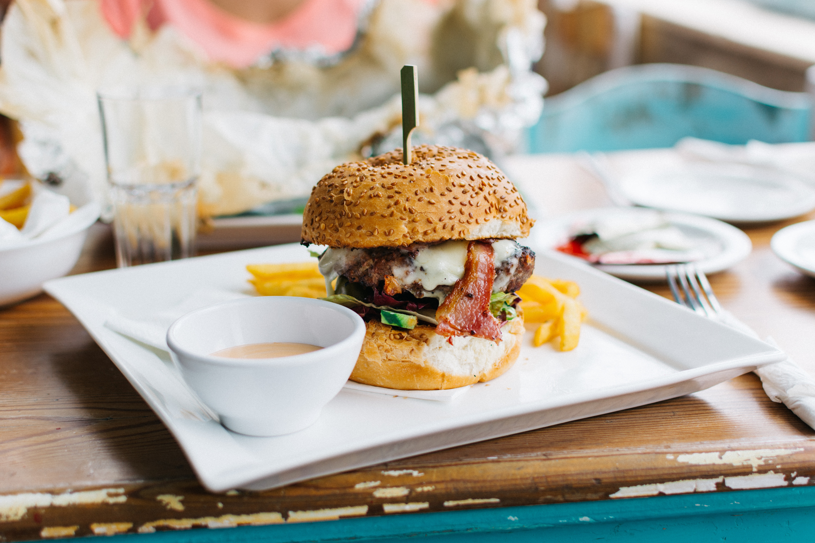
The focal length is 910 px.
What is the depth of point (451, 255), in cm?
45.1
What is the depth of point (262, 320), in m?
0.426
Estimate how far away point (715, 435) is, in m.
0.398
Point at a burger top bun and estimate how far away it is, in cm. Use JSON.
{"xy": [414, 200], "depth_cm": 43.7}
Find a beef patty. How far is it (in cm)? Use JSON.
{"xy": [405, 260], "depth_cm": 44.9}
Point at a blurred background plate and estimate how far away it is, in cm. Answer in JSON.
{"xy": [692, 225], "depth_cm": 65.5}
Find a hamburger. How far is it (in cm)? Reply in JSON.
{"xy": [424, 265], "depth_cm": 44.8}
